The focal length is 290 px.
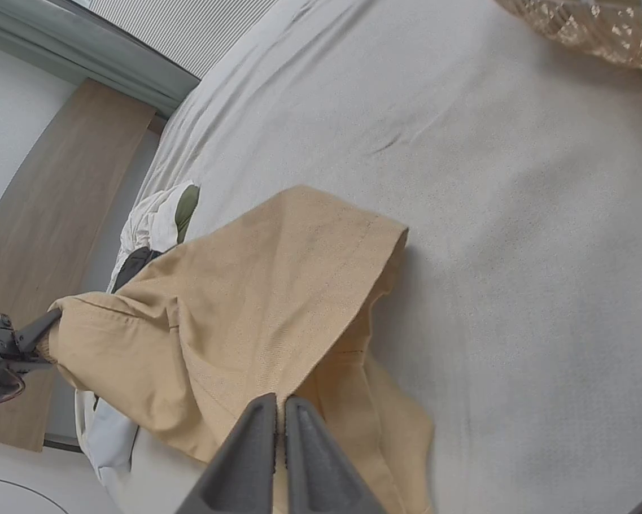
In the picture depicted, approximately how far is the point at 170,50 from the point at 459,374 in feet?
4.97

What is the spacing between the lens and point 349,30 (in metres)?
0.34

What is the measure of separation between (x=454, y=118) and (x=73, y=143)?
4.353 ft

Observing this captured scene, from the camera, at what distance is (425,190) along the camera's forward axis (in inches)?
7.65

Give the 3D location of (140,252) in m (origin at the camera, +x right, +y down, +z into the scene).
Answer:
(-0.367, -0.007, 0.531)

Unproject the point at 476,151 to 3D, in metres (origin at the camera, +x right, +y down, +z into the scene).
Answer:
(0.102, -0.066, 0.174)

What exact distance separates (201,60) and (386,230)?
139.5cm

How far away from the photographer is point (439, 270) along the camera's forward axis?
17.2 centimetres

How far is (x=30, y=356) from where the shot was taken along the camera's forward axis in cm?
24.1

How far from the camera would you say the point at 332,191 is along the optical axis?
0.26 metres

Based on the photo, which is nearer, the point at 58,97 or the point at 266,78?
the point at 266,78

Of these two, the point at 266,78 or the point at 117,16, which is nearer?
the point at 266,78

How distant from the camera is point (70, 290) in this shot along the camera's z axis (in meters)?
0.76

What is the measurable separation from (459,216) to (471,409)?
10.7cm

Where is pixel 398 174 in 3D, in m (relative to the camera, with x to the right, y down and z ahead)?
(0.059, -0.061, 0.215)

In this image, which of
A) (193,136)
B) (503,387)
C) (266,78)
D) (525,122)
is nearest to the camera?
(503,387)

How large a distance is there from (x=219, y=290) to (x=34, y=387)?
93.4 cm

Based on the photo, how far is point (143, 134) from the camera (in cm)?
112.7

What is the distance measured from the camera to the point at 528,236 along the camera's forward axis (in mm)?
140

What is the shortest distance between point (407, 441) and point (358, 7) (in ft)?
1.65

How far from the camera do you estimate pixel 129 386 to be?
0.698 feet

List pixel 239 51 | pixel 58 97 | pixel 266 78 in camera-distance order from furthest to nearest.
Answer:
pixel 58 97 > pixel 239 51 > pixel 266 78

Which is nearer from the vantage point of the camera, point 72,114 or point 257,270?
point 257,270
